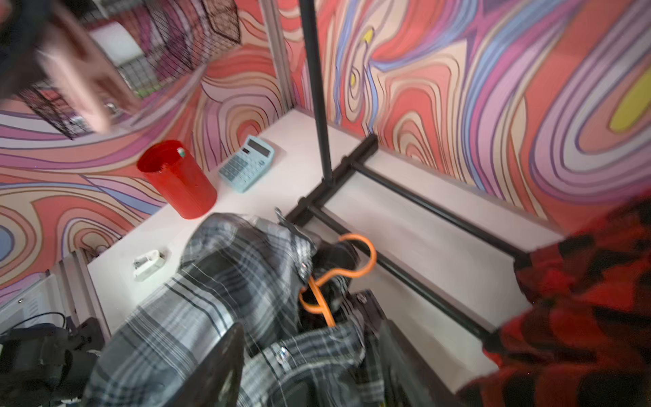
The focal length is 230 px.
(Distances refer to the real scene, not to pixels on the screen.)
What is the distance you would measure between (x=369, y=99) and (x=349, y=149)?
0.439ft

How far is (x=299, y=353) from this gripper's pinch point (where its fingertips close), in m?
0.143

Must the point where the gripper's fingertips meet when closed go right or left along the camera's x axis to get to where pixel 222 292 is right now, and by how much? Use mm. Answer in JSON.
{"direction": "left", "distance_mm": 106}

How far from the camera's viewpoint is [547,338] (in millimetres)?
220

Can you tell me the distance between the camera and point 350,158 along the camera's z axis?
1.910 ft

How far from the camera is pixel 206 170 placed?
73.3 centimetres

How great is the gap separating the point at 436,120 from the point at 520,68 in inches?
6.41

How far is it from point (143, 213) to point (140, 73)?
0.395m

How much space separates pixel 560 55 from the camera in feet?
1.113

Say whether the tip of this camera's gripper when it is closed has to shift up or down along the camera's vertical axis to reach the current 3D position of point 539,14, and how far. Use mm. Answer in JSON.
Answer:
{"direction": "up", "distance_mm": 307}

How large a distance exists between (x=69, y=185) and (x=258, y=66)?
0.553 metres

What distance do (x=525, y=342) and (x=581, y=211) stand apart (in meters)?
0.347

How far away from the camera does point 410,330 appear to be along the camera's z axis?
37.8cm

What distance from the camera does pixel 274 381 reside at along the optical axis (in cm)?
8.4

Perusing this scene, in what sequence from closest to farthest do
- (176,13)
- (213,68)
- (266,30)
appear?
(176,13)
(213,68)
(266,30)

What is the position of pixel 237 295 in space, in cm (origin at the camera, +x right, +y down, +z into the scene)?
(-8.8, 9.8, 26.0)

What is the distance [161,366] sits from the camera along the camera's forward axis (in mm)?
213

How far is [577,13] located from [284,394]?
0.563 meters

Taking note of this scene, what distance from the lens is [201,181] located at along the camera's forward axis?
1.799 feet

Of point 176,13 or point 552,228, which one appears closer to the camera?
point 552,228

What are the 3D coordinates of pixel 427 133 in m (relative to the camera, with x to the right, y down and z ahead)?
(0.277, -0.161, 0.560)

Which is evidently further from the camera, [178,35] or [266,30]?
[266,30]

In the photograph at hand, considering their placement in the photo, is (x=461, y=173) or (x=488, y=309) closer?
(x=488, y=309)

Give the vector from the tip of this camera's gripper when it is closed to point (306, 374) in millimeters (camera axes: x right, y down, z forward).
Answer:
(-13, 97, 115)

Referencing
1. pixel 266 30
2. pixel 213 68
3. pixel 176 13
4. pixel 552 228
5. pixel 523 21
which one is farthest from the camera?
pixel 266 30

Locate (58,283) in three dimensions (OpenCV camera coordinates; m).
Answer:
(-0.588, 0.171, 0.521)

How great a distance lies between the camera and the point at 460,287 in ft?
1.329
